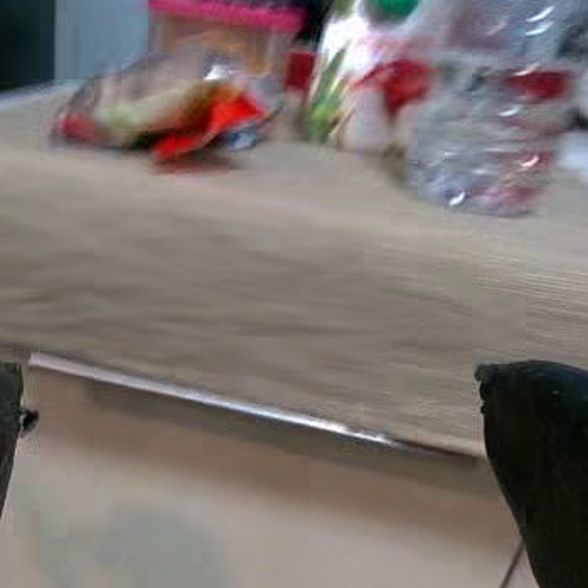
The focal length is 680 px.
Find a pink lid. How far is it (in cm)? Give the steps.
Position in the image: (253, 17)
Opposite edges: (148, 1), (302, 22)
Size in pixels = sqrt((302 - 148)**2 + (22 - 1)**2) = 155 px
Actual size ~ 8.8 cm
Depth = focal length * actual size / size in pixels = 680 * 8.8 / 155 = 38.6 cm
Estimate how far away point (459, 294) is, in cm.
26.2
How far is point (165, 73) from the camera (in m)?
0.313
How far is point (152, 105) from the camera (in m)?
0.299
